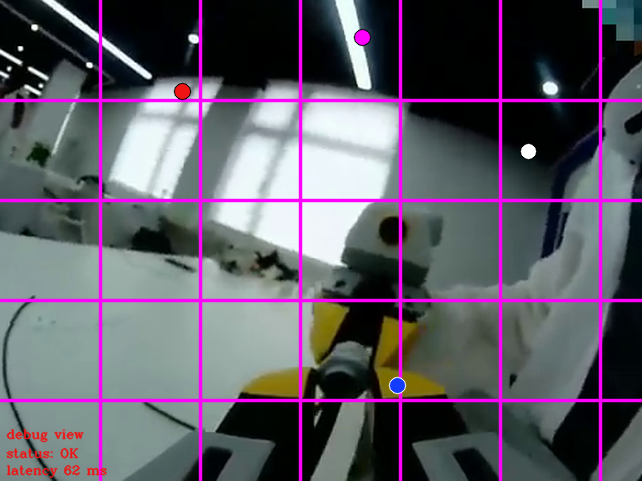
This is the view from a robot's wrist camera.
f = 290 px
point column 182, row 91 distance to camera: 3.08m
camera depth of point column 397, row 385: 0.09m
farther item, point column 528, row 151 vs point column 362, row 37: point column 528, row 151
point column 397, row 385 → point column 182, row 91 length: 4.03m
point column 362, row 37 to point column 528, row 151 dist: 1.90m
